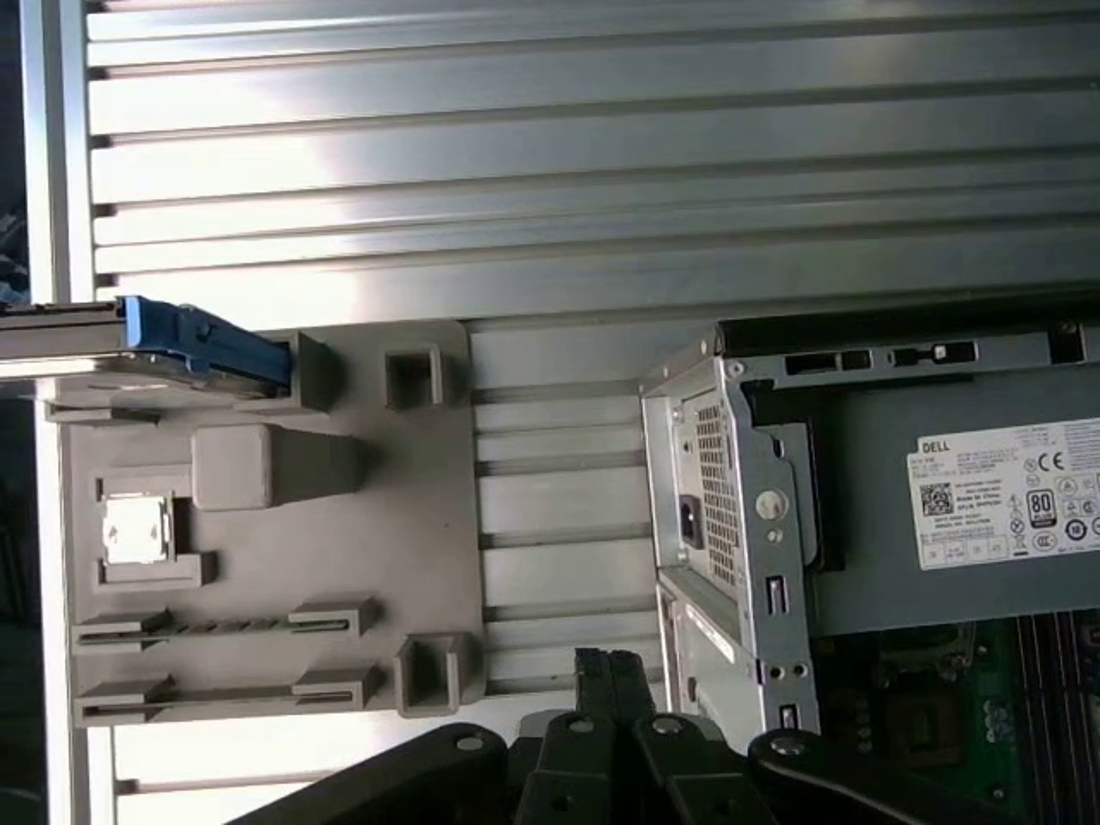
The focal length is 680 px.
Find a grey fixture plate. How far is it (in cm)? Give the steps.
Position in the image: (258, 568)
Edges: (75, 532), (476, 512)
Size in pixels = sqrt((476 - 75)^2 + (532 - 512)^2) = 401 px
Physical size: about 21.7 cm
Depth = focal length * physical size / size in pixels = 680 * 21.7 / 401 = 36.8 cm
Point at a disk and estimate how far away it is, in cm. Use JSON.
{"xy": [186, 337], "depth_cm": 23.0}
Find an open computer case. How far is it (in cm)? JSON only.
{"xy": [739, 516], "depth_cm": 20.4}
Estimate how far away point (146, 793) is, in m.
0.36
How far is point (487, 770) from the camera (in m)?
0.10
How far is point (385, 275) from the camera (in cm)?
37.6
